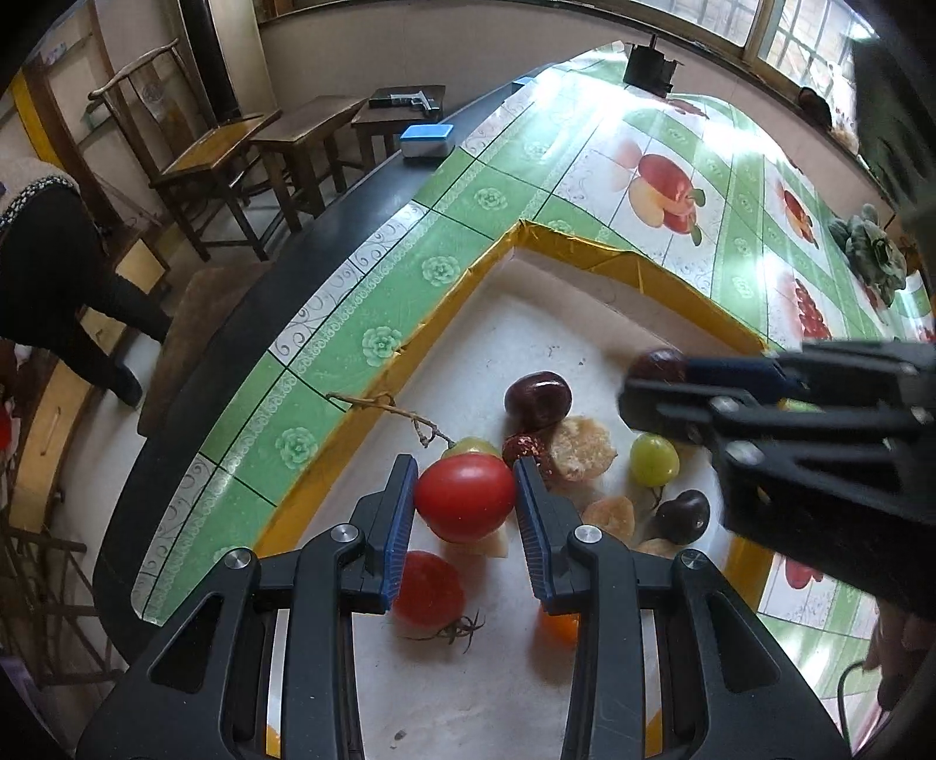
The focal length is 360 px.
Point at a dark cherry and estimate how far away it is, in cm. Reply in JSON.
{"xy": [537, 399], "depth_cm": 15.2}
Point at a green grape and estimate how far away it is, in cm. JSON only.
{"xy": [654, 460], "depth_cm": 14.9}
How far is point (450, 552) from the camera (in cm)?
14.8
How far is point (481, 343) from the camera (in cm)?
18.8
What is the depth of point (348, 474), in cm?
15.7
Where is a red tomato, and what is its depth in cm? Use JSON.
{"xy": [463, 497], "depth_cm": 10.2}
